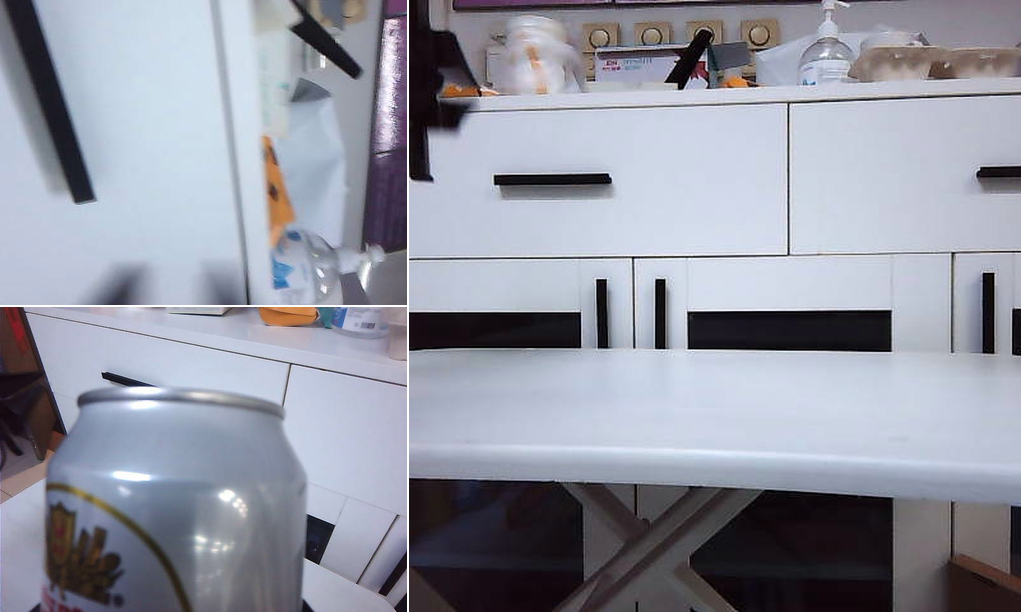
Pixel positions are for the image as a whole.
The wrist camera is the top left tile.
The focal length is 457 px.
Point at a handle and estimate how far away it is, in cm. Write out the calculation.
Location: (39, 72)
Edges: (30, 76), (54, 68)
Apparent size = √((54 − 30)² + (76 − 68)²) = 25 px
Actual size ≈ 1.3 cm
Depth = focal length × actual size / apparent size = 457 × 1.3 / 25 = 23.8 cm
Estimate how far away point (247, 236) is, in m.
0.33
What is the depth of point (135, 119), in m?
0.27
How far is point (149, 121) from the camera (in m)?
0.27
